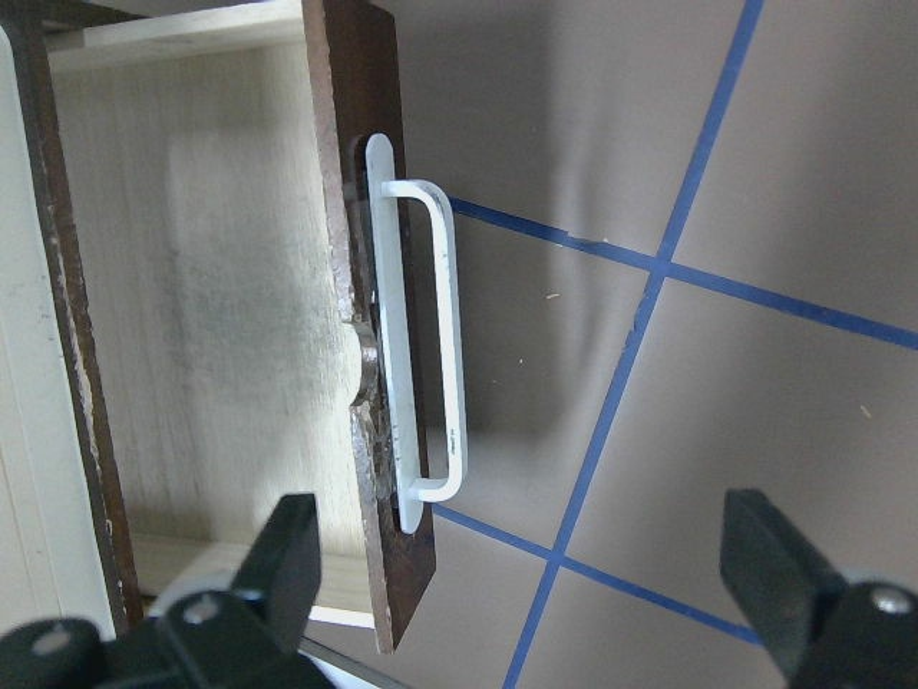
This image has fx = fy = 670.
In the approach direction, what's the distance between the fingertips and the long white bar handle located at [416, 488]? 7 in
Is the drawer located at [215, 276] positioned to the left or right of the gripper in this frame? Left
What vertical correction in the tool frame aligns the tool tip with the drawer? Up by 1 in
left or right of the gripper, the long white bar handle? Left
find the forward offset of the drawer from the fingertips along the tool axis 9 in
